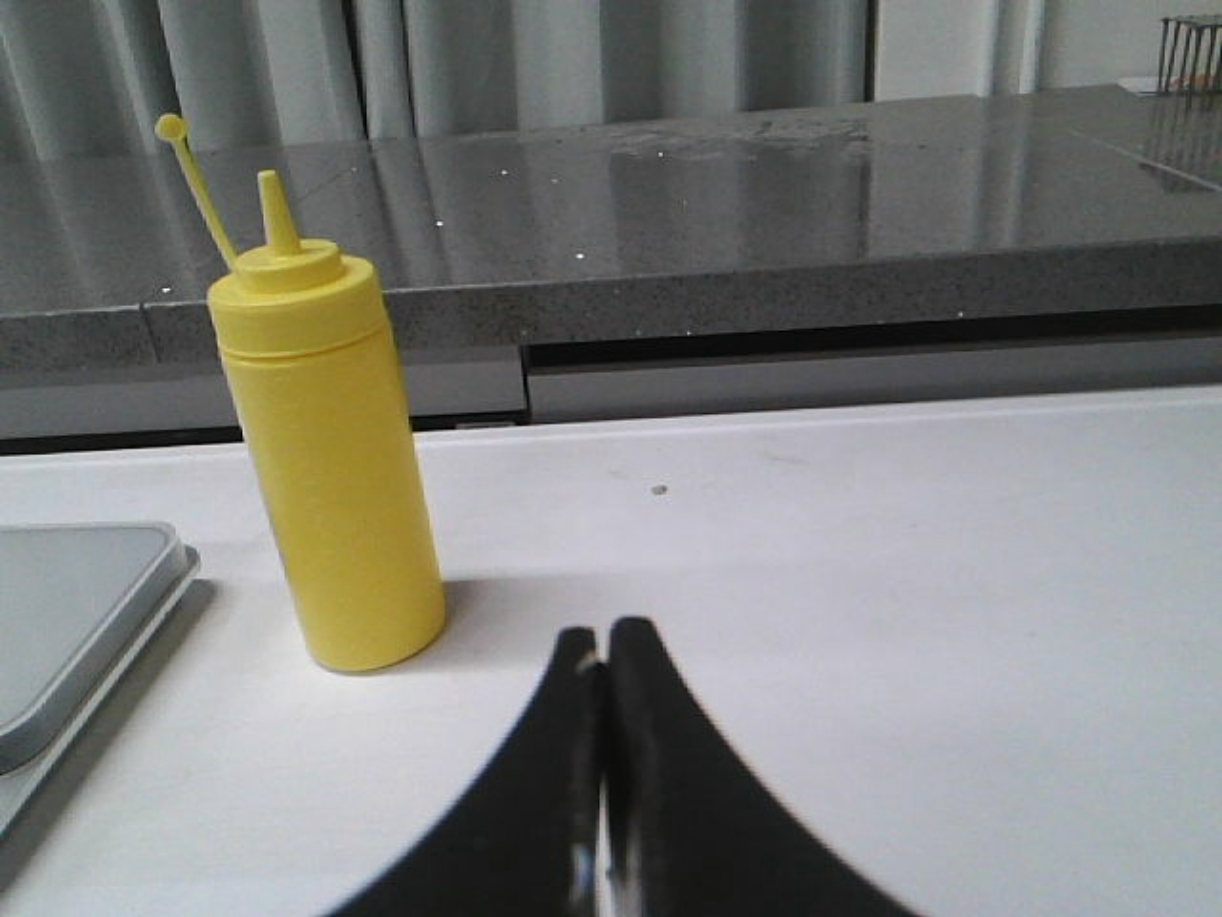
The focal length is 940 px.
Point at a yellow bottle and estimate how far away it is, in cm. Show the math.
Location: (329, 476)
Edge pixels: (233, 403), (398, 356)
Apparent size = √((398 - 233)² + (403 - 356)²) = 172 px
True size ≈ 6.2 cm
Depth = focal length × true size / apparent size = 940 × 6.2 / 172 = 33.9 cm
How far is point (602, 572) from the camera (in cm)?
45.1
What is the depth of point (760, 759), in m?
0.34
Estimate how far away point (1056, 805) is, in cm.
31.2
